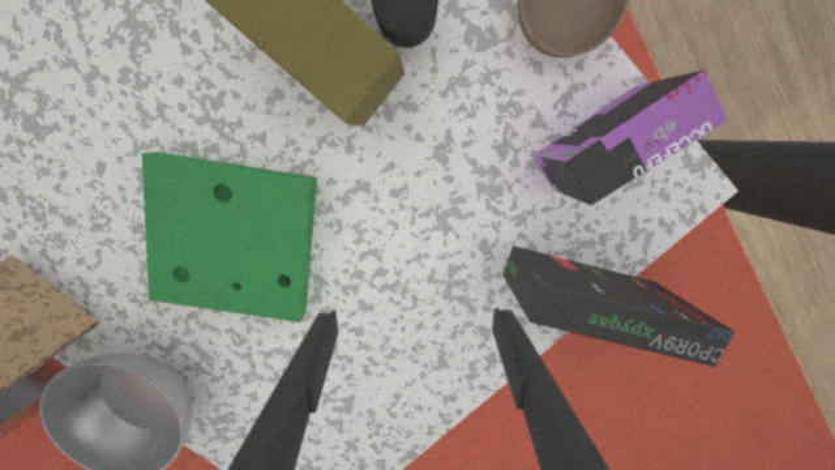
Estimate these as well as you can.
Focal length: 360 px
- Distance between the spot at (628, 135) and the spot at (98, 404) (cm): 37.3 centimetres
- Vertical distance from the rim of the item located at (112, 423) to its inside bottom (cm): 2.7 centimetres
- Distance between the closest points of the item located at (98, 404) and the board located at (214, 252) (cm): 3.8 centimetres
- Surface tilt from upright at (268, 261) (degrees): 90 deg
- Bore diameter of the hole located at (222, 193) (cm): 1.1 centimetres
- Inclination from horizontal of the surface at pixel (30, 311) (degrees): 65 deg
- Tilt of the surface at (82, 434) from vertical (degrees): 21 deg
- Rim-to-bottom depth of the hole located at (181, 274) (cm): 0.6 centimetres
